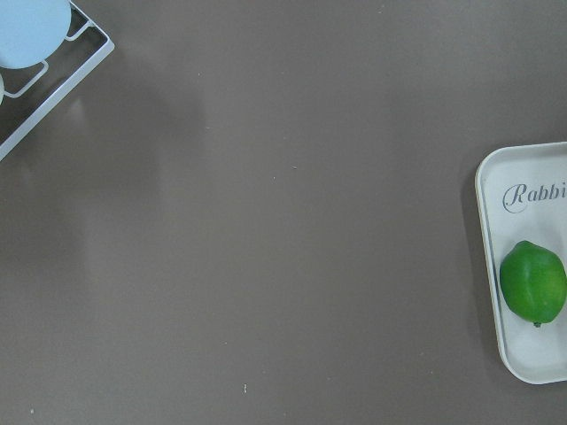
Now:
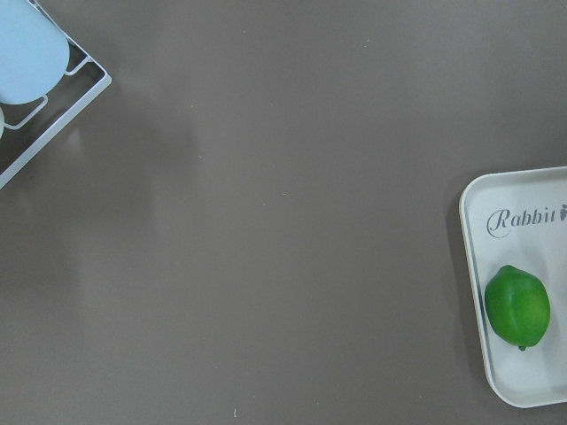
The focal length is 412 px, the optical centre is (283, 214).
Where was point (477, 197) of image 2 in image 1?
[493, 170]
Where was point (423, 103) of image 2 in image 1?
[439, 72]
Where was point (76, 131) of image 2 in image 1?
[78, 100]
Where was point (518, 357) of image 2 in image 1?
[532, 334]
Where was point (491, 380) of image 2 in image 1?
[504, 357]
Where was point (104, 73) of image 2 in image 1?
[107, 39]
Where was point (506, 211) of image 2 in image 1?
[523, 185]
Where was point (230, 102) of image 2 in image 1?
[239, 70]
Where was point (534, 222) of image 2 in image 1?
[551, 197]
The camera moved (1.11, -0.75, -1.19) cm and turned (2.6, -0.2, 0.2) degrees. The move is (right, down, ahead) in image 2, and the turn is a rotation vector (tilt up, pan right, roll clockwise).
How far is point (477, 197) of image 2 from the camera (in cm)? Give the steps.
Match in image 1: (493, 170)
Lens distortion: small
Corrected for the turn = (493, 170) rotated by (-2.6, 0.2, -0.2) degrees = (494, 188)
Shift in x = 494 - 477 = 17 px
Pixels from centre = 494 - 283 = 211 px
Depth = (focal length × move right - pixels from centre × move ahead) / shift = (412 × 1.11 - 211 × (-1.19)) / 17 = (457.32 - (-251.09)) / 17 = 708.41 / 17 = 41.7 cm
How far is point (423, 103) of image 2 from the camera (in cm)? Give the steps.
Match in image 1: (439, 72)
Lens distortion: small
Corrected for the turn = (439, 72) rotated by (-2.6, 0.2, -0.2) degrees = (438, 92)
Shift in x = 438 - 423 = 15 px
Pixels from centre = 438 - 283 = 155 px
Depth = (focal length × move right - pixels from centre × move ahead) / shift = (412 × 1.11 - 155 × (-1.19)) / 15 = (457.32 - (-184.45)) / 15 = 641.77 / 15 = 42.8 cm
